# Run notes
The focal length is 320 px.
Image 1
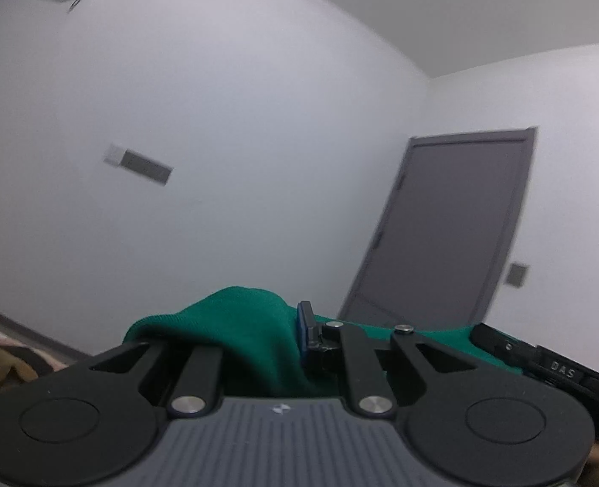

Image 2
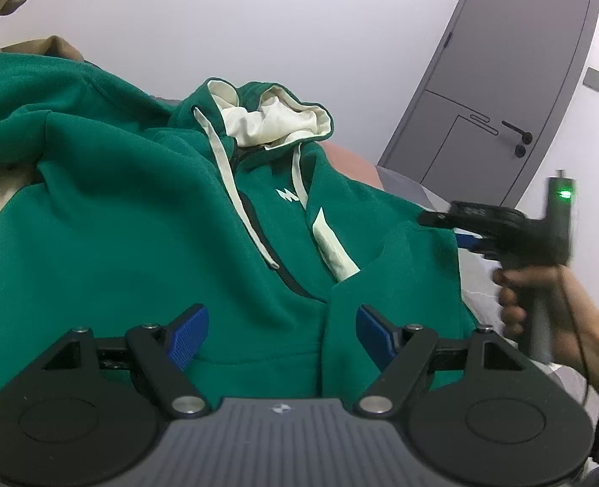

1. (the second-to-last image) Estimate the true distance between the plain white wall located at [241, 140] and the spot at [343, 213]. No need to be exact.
approx 0.7 m
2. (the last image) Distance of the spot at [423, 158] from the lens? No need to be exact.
Its depth is about 1.5 m.
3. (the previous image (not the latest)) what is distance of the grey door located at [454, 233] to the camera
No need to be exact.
The depth is 1.4 m.
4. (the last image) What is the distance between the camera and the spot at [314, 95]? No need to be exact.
1.5 m, roughly.
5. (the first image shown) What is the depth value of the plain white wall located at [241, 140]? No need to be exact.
The camera is 1.6 m from the plain white wall located at [241, 140].
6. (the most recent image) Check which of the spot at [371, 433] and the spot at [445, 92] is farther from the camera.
The spot at [445, 92] lies farther out.
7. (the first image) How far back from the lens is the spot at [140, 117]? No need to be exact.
1.3 m or so.
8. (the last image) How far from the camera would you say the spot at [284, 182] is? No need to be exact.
0.5 m or so.
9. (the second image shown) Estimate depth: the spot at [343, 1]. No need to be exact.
Somewhere near 1.2 m.
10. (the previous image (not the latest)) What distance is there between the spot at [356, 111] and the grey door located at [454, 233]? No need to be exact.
Looks like 0.9 m.
